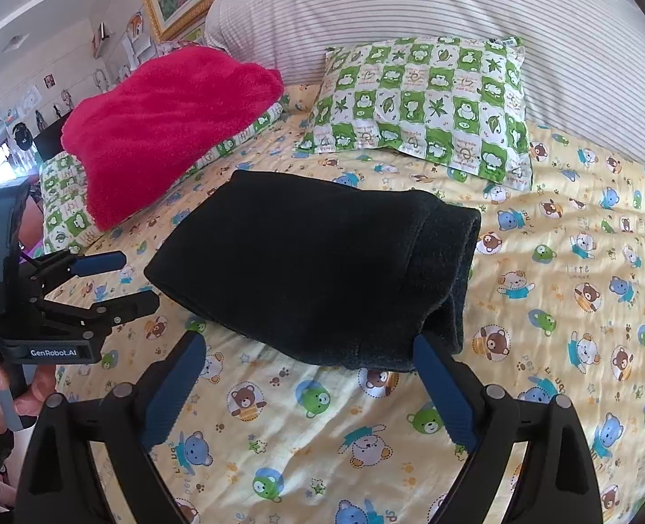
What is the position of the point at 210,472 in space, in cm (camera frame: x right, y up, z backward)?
(-7.8, -15.3, -14.4)

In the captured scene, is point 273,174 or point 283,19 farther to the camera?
point 283,19

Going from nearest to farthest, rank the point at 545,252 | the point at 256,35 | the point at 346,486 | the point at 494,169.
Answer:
the point at 346,486
the point at 545,252
the point at 494,169
the point at 256,35

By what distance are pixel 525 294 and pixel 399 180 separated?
0.638 ft

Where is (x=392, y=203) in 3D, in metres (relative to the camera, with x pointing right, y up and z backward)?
(0.045, 0.037, -0.173)

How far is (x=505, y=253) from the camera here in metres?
0.22

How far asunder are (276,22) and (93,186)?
0.47 m

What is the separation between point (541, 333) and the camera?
6.06 inches

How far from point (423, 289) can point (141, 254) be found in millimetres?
358

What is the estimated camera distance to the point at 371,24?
1.091ft

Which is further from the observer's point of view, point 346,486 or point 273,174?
point 273,174

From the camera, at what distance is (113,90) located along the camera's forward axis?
361 mm

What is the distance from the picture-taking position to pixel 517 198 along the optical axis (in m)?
0.25

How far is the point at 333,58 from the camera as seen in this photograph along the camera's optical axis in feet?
1.28

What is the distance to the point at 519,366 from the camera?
145mm

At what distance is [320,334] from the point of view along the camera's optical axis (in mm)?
161

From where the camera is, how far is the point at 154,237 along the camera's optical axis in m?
0.35

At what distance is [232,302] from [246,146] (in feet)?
1.33

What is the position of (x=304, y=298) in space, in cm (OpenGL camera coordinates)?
(-1.1, -2.3, -17.8)

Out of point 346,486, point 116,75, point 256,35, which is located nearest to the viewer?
point 346,486

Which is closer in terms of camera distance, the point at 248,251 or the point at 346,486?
the point at 346,486

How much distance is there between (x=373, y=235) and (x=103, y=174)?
408mm

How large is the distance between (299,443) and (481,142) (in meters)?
0.35
